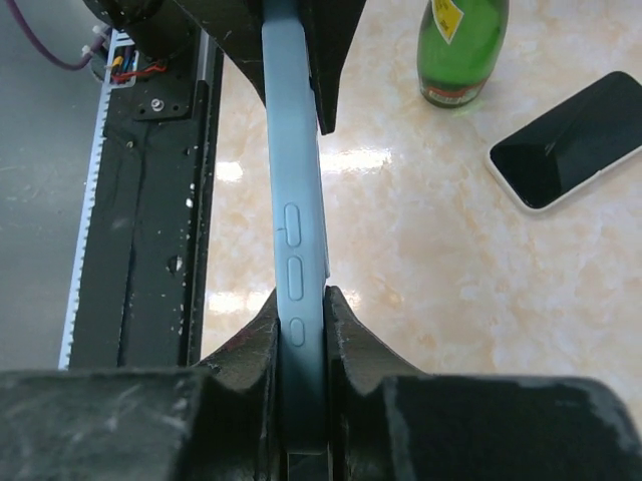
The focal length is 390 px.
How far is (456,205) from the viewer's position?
36.0cm

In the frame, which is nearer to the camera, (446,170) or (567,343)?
(567,343)

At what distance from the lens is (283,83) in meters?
0.108

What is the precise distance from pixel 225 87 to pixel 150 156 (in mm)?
112

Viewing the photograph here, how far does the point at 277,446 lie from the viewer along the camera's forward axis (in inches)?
3.47

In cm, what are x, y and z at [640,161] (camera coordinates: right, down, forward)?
(28.1, -7.2, 34.1)

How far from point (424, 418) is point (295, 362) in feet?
0.231

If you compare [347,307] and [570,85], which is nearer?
[347,307]

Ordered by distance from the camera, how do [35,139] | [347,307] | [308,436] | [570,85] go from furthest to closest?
1. [35,139]
2. [570,85]
3. [347,307]
4. [308,436]

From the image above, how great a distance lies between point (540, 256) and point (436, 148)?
13.4cm

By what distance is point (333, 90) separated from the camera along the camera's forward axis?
0.141 m

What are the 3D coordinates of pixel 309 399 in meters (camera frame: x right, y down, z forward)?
(-0.003, 0.039, 0.098)

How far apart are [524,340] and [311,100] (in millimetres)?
300

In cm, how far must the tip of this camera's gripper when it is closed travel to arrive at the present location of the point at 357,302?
21.3

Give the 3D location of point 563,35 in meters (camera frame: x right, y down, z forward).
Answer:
(0.237, -0.204, 0.380)

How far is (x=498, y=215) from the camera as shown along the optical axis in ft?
1.154

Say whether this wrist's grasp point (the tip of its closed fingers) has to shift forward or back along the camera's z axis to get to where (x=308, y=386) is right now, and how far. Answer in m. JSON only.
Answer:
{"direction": "back", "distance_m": 0.051}

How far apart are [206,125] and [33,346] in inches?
11.41

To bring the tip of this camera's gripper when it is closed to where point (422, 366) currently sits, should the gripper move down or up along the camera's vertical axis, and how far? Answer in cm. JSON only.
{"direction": "down", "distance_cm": 8.4}

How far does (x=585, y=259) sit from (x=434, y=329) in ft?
0.461

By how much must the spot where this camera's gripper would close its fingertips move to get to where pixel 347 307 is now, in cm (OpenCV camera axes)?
(1.2, -0.1, -2.8)

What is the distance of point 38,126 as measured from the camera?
46.2cm

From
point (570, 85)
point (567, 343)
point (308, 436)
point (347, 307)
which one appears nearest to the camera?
point (308, 436)

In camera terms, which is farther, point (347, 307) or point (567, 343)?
point (567, 343)

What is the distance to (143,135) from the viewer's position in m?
0.431

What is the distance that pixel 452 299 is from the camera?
1.123 feet

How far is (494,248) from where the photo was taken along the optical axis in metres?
0.346
